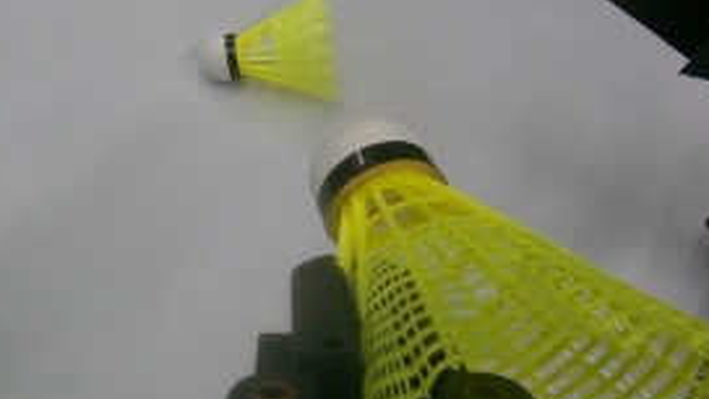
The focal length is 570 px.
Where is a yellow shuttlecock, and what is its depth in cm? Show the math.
Position in the image: (277, 53)
Opposite edges: (202, 44), (332, 44)
Apparent size = 332 - 202 = 130 px
Real size ≈ 7.7 cm
Distance = focal length * real size / apparent size = 570 * 7.7 / 130 = 33.8 cm
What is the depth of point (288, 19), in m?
0.323
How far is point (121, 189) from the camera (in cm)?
30.5
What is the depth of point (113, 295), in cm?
28.1
